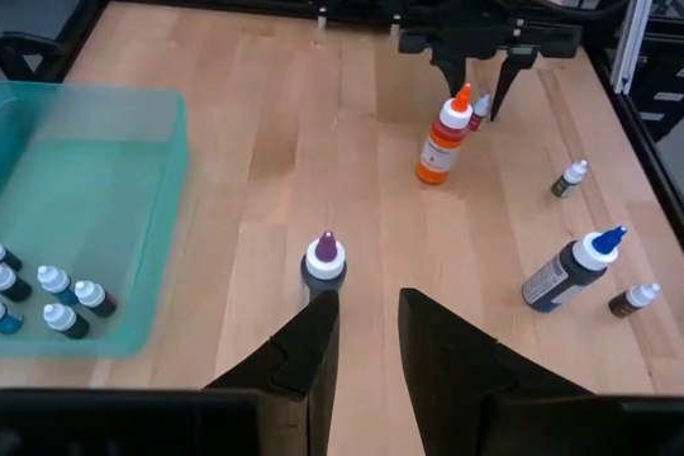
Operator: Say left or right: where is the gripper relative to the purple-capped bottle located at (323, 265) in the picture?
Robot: Right.
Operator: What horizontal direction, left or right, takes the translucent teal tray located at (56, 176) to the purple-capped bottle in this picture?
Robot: Right.
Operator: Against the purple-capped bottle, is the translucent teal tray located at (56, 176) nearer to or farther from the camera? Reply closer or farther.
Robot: Farther.
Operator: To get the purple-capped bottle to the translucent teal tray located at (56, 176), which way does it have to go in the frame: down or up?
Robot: Up.
